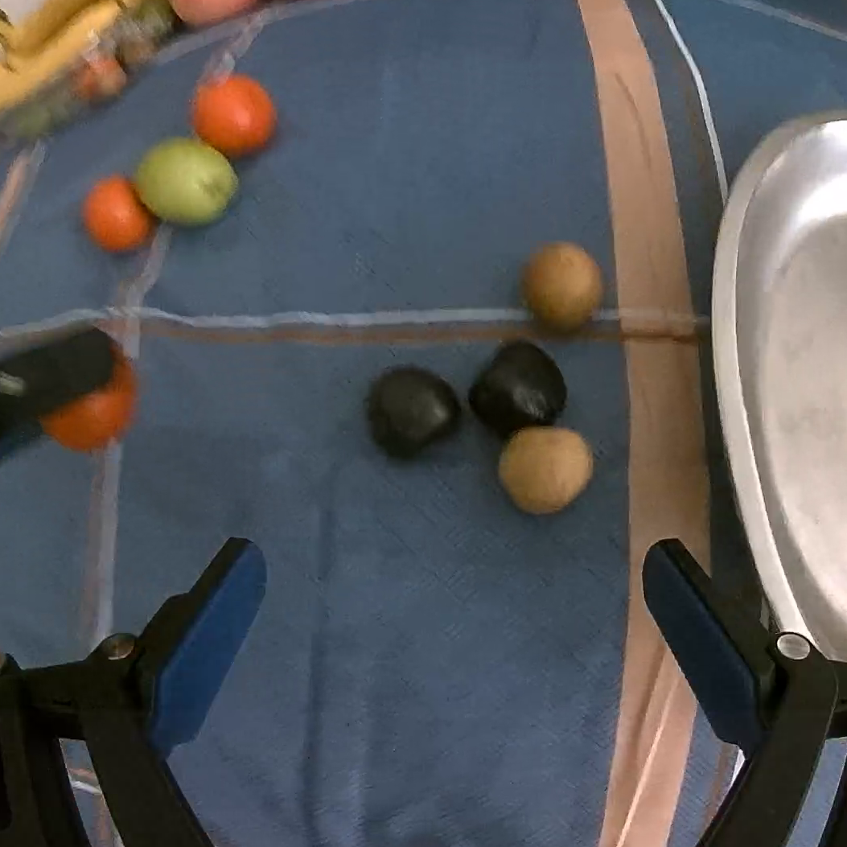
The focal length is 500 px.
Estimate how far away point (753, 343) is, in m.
0.13
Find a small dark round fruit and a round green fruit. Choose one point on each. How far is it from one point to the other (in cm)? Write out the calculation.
Small dark round fruit: at (522, 389), depth ≈ 13.0 cm
Round green fruit: at (187, 182), depth ≈ 16.1 cm
Gap in the image plane ≈ 14.9 cm
Depth gap = 16.1 - 13.0 = 3.1 cm
Straight-line distance = √(gap in the image plane² + depth gap²) = √(14.9² + 3.1²) = 15.2 cm
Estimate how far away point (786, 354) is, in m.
0.13
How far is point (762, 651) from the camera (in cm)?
6.3
